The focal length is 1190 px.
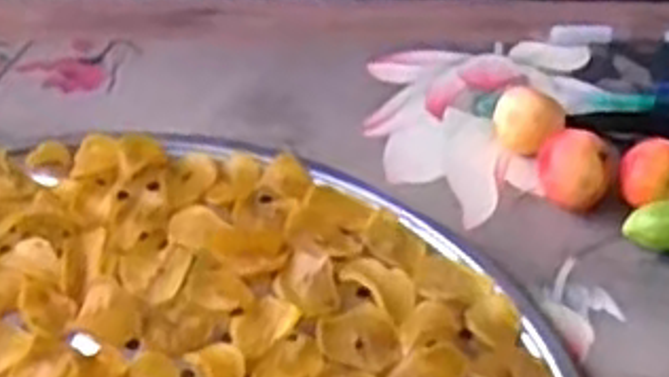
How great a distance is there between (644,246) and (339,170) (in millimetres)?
179

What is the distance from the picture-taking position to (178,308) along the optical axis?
0.595 m

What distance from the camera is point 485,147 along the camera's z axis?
706 millimetres

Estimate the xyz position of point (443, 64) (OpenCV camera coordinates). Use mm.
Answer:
(71, -80, 774)

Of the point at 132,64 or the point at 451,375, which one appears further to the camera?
the point at 132,64

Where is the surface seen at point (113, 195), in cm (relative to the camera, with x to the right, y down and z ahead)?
(-12.3, 0.4, 67.0)

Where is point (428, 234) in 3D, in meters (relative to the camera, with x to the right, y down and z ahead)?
(0.051, 0.024, 0.635)

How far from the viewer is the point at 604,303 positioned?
598 millimetres

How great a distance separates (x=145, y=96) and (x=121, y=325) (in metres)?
0.207

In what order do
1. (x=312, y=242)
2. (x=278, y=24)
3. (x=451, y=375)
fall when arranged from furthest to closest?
(x=278, y=24)
(x=312, y=242)
(x=451, y=375)

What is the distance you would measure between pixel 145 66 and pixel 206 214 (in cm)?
17.1

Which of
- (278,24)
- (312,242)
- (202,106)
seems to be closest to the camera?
(312,242)

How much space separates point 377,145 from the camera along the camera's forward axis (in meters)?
0.714

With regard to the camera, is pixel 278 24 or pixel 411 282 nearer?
pixel 411 282

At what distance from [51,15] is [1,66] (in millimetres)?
61

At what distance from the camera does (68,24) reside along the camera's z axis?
82.6 centimetres

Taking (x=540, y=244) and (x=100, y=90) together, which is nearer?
(x=540, y=244)

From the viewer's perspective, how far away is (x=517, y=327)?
57.8 centimetres

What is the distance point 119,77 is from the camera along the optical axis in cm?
77.9

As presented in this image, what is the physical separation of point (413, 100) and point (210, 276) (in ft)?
0.667

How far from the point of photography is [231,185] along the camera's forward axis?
2.200 ft

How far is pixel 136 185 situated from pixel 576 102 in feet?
0.884

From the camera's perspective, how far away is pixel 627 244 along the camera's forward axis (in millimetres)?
633
